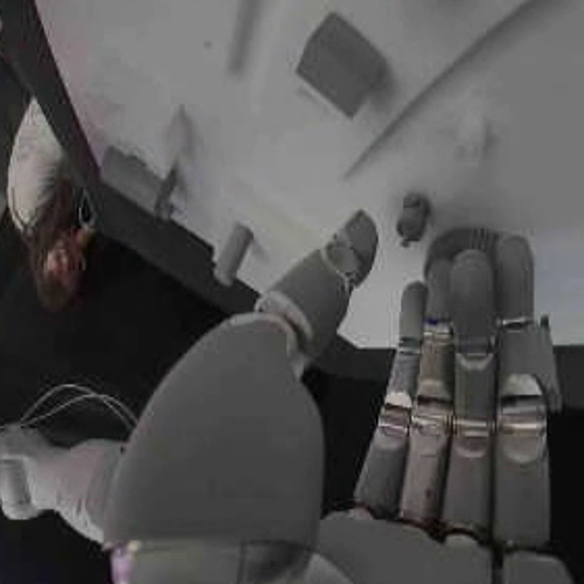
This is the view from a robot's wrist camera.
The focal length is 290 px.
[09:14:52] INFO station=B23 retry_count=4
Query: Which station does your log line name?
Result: The log line names station B23.
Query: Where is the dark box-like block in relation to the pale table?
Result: The dark box-like block is on top of the pale table.
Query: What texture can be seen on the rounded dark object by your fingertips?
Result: fine ridges along its edge
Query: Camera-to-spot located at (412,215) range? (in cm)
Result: Maybe 12.3 cm.
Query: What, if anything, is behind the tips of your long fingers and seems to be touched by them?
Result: a dark, ridged, rounded object
